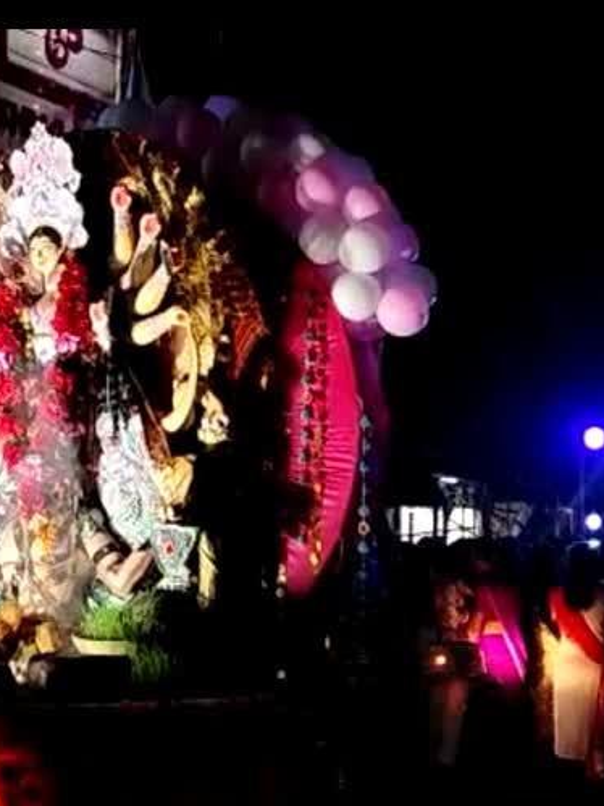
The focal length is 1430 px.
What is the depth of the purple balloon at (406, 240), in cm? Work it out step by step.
Edge pixels: (404, 223), (404, 260)
True span ≈ 27.2 cm
Span in the image = 260 - 223 = 37 px
Depth = focal length × true span / span in the image = 1430 × 27.2 / 37 = 1051.2 cm
